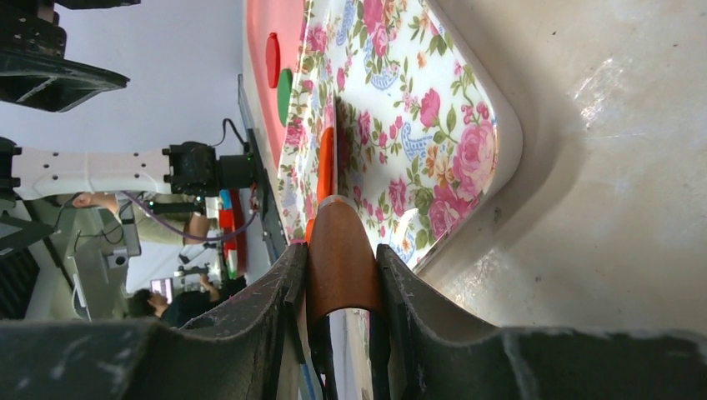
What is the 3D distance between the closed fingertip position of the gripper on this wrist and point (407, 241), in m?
0.047

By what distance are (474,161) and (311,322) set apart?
0.082 meters

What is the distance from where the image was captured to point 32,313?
3.799 meters

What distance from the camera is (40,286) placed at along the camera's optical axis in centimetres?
401.0

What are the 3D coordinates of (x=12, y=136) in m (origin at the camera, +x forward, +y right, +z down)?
(0.770, -0.738, -0.143)

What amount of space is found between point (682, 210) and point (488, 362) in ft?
0.244

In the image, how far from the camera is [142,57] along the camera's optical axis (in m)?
0.754

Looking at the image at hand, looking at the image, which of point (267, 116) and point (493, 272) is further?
point (267, 116)

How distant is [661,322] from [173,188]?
629mm

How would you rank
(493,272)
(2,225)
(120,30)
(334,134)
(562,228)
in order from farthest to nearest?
(2,225) > (120,30) > (334,134) > (493,272) > (562,228)

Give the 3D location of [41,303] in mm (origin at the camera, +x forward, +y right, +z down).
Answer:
(3879, -3405, 1103)

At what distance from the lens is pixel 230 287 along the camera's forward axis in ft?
10.129

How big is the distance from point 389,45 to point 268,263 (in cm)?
51.6

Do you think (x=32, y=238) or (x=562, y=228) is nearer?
(x=562, y=228)

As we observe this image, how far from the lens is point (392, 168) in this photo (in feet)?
0.623

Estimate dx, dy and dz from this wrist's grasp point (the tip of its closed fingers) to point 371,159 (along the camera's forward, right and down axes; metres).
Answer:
(0.064, 0.014, -0.046)

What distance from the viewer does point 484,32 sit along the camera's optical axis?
12.6 centimetres

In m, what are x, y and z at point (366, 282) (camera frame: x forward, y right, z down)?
(0.110, 0.004, 0.024)

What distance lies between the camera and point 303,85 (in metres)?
0.315

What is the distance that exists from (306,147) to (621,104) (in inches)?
11.27

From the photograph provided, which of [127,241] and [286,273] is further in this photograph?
[127,241]

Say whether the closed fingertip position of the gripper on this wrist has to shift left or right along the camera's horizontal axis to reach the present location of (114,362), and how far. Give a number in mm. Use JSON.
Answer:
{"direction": "left", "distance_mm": 17}

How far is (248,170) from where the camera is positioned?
0.646 metres

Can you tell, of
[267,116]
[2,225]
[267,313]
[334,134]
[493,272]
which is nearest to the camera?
[267,313]

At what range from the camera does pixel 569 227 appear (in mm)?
103

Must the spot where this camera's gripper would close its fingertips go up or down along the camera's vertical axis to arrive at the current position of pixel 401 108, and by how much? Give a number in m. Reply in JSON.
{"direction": "up", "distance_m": 0.066}
